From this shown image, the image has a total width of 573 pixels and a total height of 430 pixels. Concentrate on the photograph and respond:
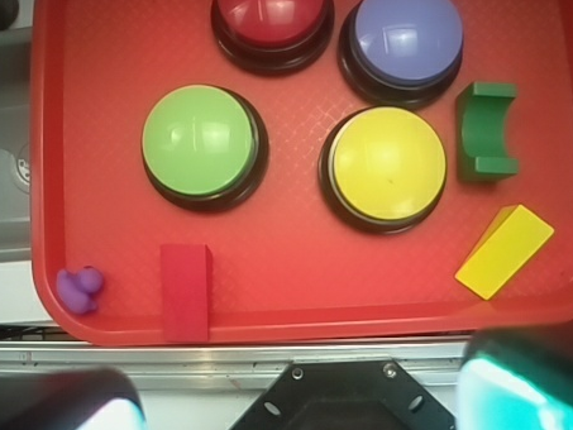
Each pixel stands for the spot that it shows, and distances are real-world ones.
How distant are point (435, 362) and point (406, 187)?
0.123 meters

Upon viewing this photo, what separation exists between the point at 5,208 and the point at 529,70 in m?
0.397

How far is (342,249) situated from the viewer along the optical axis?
29.1 cm

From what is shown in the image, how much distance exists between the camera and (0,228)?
0.299 meters

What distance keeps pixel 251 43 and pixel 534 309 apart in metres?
0.265

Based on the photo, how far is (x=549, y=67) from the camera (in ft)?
0.990

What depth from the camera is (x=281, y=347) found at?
0.283 m

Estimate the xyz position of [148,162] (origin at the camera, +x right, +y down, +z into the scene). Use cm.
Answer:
(-8.8, -3.4, 27.1)

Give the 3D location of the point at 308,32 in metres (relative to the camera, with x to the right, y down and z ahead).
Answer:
(0.014, -0.122, 0.284)

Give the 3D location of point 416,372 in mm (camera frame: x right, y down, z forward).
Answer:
(89, 108, 276)

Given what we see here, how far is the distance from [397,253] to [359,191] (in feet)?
0.188

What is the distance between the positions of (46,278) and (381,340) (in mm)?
233

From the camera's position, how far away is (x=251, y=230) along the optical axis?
0.961 ft

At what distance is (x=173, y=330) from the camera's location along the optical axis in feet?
0.879

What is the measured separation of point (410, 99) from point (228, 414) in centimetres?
25.2

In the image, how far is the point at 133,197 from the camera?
297mm

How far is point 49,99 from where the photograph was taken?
11.71 inches

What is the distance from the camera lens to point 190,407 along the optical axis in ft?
0.919
